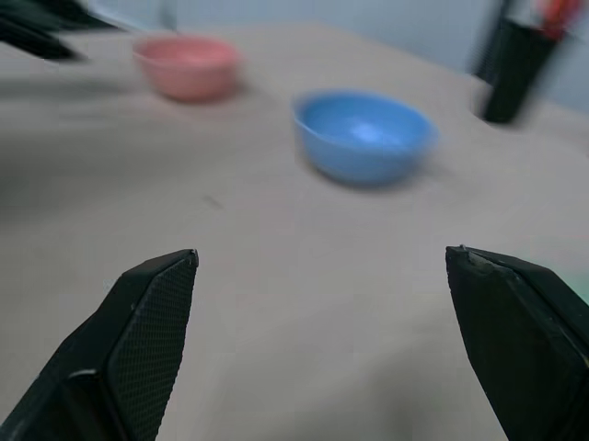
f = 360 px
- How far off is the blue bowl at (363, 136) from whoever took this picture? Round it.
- Looks like 39cm.
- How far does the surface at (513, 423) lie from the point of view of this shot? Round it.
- Roughly 7cm.
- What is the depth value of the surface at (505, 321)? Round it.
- It's about 7cm away.
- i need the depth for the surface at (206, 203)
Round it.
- That's 32cm.
